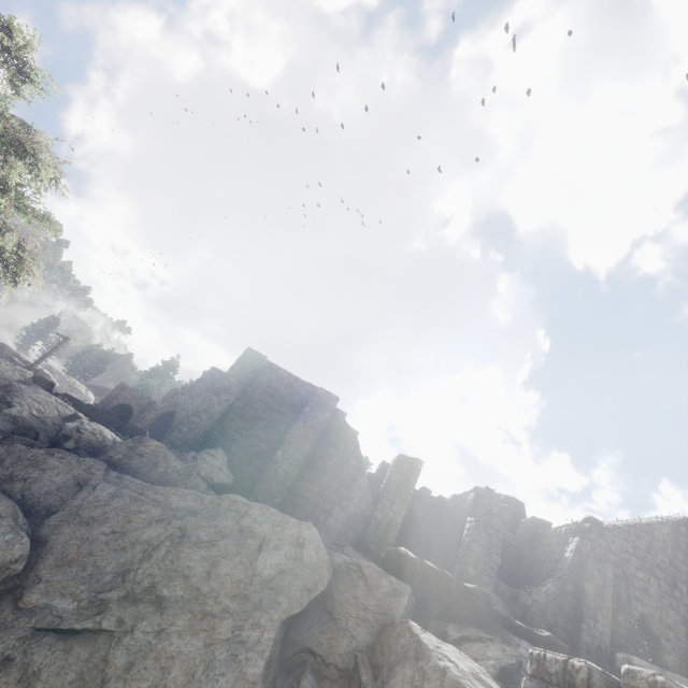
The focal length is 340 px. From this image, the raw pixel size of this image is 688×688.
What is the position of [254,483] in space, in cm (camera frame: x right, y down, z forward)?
(-416, 645, 1595)

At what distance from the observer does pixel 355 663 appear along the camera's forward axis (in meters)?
8.75

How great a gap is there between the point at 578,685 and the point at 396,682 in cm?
544

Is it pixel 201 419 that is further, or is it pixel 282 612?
pixel 201 419

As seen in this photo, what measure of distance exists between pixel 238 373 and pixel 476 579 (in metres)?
14.9

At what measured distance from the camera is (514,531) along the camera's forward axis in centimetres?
2414

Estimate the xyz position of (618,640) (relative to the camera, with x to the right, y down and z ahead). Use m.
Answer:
(12.12, 13.07, 15.18)

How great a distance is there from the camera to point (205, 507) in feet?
37.8

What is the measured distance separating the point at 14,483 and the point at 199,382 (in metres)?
24.4

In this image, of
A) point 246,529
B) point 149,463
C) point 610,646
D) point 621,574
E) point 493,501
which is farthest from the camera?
point 493,501

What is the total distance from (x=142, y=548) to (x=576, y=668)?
1050 centimetres

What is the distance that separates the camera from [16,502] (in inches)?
420

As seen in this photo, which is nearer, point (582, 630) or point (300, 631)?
point (300, 631)

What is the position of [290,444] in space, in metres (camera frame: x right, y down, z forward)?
(-2.61, 4.93, 16.88)

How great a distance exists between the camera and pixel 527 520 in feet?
73.0

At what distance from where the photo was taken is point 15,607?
8.22 metres

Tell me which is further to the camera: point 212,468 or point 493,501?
point 493,501

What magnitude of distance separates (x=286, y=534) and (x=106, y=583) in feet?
15.8

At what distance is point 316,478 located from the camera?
16500 millimetres

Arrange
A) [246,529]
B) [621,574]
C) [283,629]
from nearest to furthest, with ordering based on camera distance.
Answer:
1. [283,629]
2. [246,529]
3. [621,574]

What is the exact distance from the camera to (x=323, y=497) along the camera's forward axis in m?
16.2

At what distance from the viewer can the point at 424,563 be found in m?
12.1

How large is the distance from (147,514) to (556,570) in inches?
793
